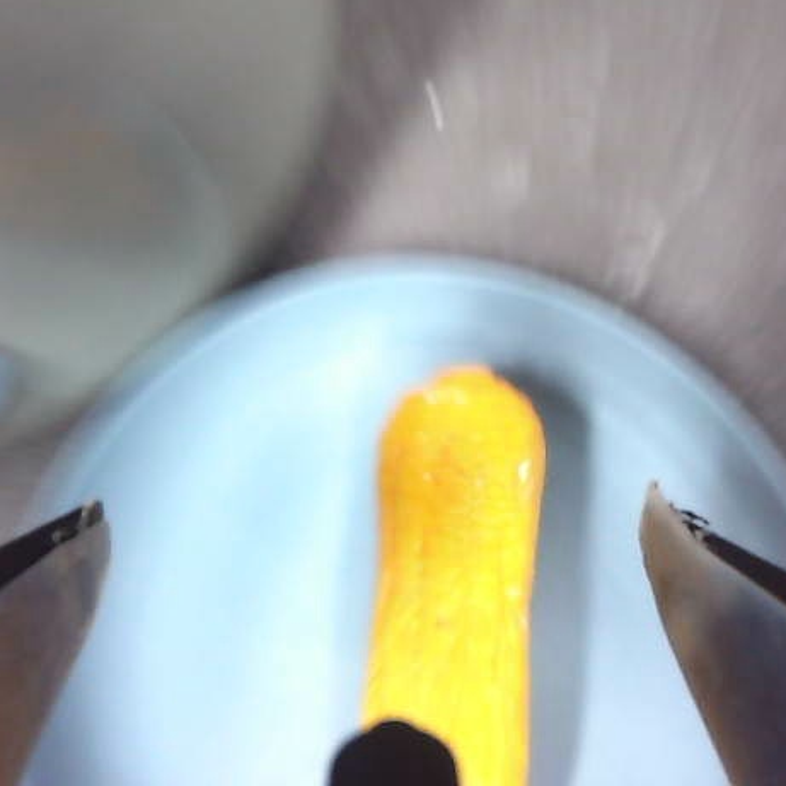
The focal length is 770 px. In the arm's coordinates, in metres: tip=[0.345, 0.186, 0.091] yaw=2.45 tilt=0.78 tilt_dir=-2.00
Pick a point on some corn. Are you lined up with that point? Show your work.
Corn: at (456, 548)
Where the gripper would land if lowered vertically: (420, 552)
Gap right in the image ≈ 0.007 m
Gap up in the image ≈ 0.001 m
Image right, in the arm's axes = (cos(yaw), sin(yaw)) = (cos(2.45), sin(2.45)) = (-0.770, 0.638)
Image up, in the arm's axes = (-sin(yaw), cos(yaw)) = (-0.638, -0.770)
Move = gap right * image right + gap up * image up = 0.007 * (-0.770, 0.638) + 0.001 * (-0.638, -0.770) = (-0.006, 0.004) m
Goal = tip + move = (0.345, 0.186) + (-0.006, 0.004) = (0.339, 0.190) m
Length of the move = sqrt((-0.006)^2 + 0.004^2) = 0.007 m
Lined up (within 0.02 m)? 0.007 < 0.02, so yes
